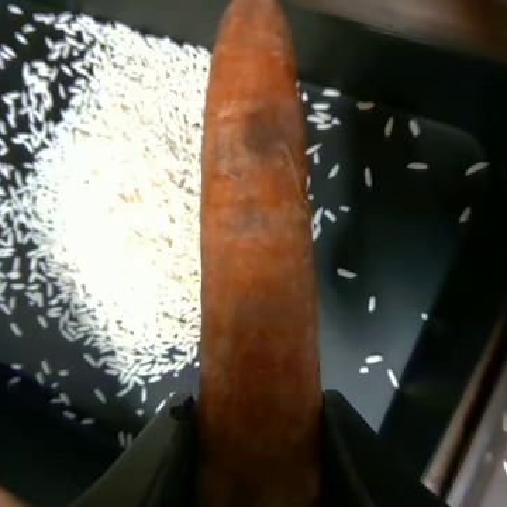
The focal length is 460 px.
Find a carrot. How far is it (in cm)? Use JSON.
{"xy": [261, 389], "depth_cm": 7.8}
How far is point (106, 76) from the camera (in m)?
0.190
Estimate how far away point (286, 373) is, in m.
0.080
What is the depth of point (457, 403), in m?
0.149
